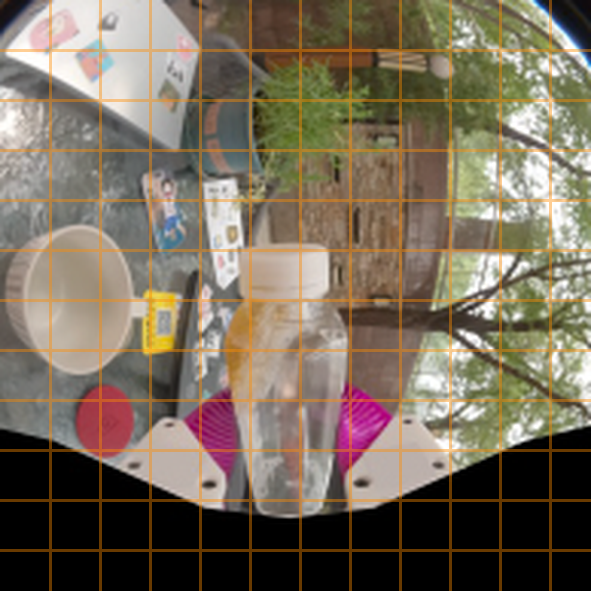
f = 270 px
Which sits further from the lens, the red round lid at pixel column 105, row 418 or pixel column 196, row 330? Pixel column 196, row 330.
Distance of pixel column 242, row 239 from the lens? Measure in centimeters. Around 60 centimeters.
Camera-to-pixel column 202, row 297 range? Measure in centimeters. Around 42 centimeters.
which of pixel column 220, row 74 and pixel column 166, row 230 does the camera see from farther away Pixel column 220, row 74.
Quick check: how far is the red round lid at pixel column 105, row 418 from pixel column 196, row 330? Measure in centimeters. Around 22 centimeters.
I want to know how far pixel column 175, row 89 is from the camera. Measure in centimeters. Around 25 centimeters.
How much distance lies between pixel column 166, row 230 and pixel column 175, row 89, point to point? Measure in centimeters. Around 21 centimeters.
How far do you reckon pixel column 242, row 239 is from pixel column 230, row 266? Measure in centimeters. Around 9 centimeters.
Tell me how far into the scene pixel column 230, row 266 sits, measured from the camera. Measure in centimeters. Around 55 centimeters.
